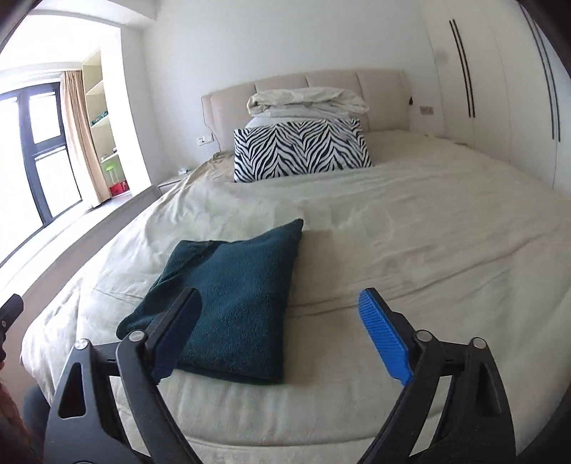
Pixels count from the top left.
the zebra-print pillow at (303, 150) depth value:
81.8 centimetres.
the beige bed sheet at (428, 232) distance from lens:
35.7 centimetres.
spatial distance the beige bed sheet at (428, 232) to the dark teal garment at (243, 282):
35.0 centimetres.
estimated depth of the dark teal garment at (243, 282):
31.7 centimetres.
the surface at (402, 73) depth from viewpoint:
133.5 centimetres.
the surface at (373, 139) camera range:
119.2 centimetres.
